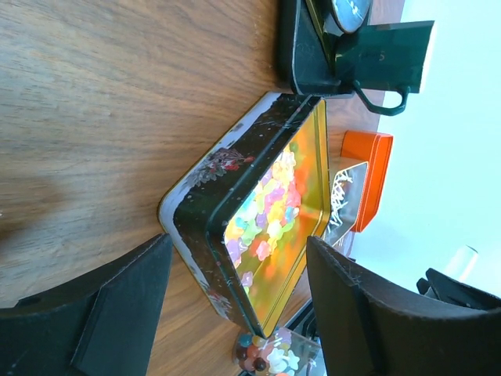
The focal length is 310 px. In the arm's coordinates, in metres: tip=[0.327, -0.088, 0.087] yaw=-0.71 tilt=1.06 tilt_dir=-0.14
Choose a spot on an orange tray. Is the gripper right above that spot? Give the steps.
Orange tray: pixel (371, 146)
Going straight down, the gripper lands at: (135, 205)
Error right in the picture ≈ 0.434 m
Error up in the picture ≈ -0.031 m, ignoring height (the point only appears above the landing spot because of the viewpoint)
Picture right, in the arm's axes = (cos(yaw), sin(yaw)) = (cos(-0.71), sin(-0.71)) = (0.758, -0.652)
Picture up, in the arm's axes = (-sin(yaw), cos(yaw)) = (0.652, 0.758)
Move = error right * picture right + error up * picture up = 0.434 * (0.758, -0.652) + (-0.031) * (0.652, 0.758) = (0.309, -0.306) m
New position = tip + move = (0.327, -0.088) + (0.309, -0.306) = (0.636, -0.394) m
Length of the move = sqrt(0.309^2 + (-0.306)^2) = 0.435 m
Lined up (within 0.02 m)? 0.435 >= 0.02, so no
